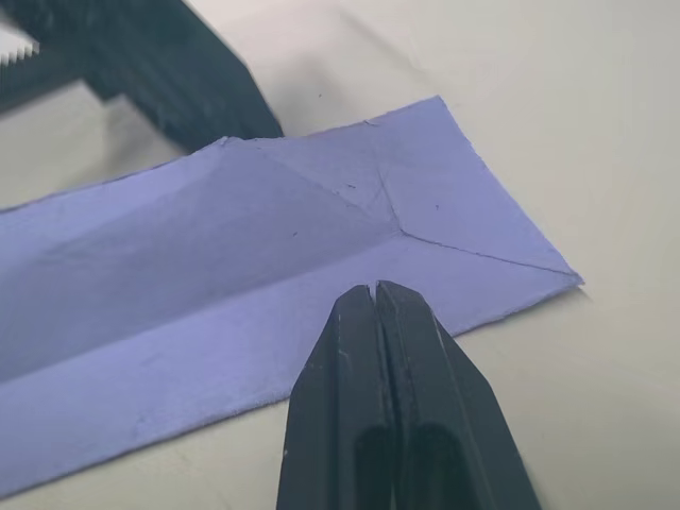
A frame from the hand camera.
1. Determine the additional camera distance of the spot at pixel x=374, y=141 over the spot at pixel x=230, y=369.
Approximately 1.4 inches
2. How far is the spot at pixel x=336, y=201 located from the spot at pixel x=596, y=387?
Approximately 3.0 inches
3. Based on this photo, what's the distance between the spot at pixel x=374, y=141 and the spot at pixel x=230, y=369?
Approximately 3.2 inches
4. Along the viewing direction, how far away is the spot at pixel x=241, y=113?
Approximately 4.5 inches
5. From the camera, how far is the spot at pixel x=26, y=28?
Approximately 4.3 inches
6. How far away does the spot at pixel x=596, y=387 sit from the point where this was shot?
Approximately 3.5 inches
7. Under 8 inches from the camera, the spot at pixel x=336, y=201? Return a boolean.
True
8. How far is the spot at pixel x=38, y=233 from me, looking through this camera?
Approximately 4.8 inches
